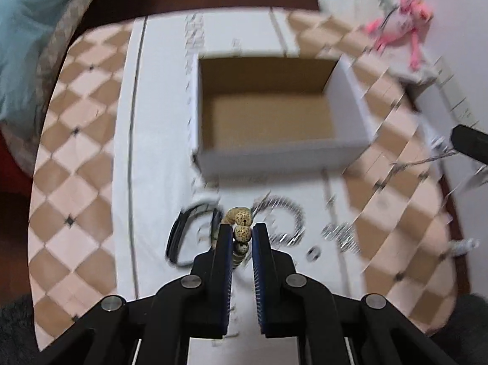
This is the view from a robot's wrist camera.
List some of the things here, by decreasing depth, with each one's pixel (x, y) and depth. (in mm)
white cardboard box: [265, 114], 319 mm
silver ring: [314, 253], 260 mm
black bracelet: [178, 230], 250 mm

